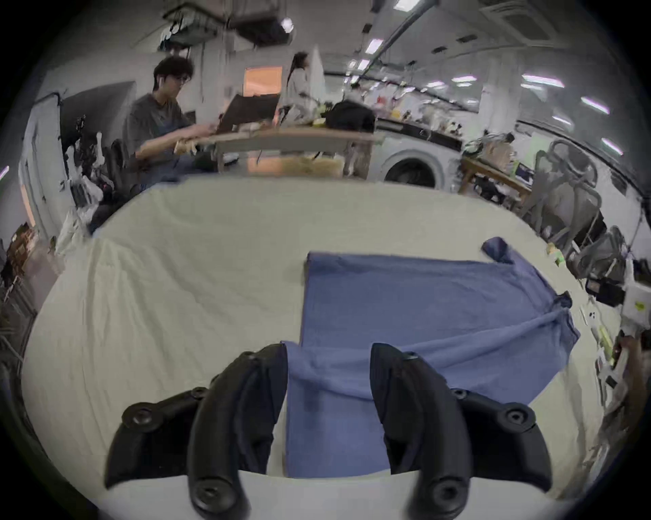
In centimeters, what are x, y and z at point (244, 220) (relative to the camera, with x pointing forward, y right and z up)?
(41.2, -18.6, 9.2)

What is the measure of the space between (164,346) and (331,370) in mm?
217

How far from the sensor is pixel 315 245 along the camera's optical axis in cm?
36.1

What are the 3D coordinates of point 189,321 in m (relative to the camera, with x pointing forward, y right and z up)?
(0.214, -0.186, -0.083)

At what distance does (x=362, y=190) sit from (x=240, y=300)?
53.5 centimetres

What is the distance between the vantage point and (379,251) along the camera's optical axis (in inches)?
14.33

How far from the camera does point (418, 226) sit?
46.0 cm

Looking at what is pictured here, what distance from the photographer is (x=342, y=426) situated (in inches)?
5.82

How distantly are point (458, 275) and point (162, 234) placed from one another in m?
0.659

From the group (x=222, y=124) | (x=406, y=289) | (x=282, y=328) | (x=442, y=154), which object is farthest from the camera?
(x=442, y=154)

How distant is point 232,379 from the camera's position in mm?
60

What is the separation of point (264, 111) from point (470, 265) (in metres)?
1.283

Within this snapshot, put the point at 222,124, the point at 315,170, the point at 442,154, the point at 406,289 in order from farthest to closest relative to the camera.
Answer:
the point at 315,170
the point at 442,154
the point at 222,124
the point at 406,289

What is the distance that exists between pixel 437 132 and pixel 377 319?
3.783ft

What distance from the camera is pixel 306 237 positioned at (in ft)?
1.242

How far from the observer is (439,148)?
0.879 m

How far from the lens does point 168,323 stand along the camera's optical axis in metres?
0.203

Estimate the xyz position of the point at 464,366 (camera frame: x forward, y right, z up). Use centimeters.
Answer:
(19.2, 18.8, -14.4)

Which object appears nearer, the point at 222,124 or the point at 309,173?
the point at 222,124

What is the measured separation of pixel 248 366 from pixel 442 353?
0.815 feet

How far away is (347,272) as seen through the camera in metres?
0.311

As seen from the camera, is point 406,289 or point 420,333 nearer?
point 420,333
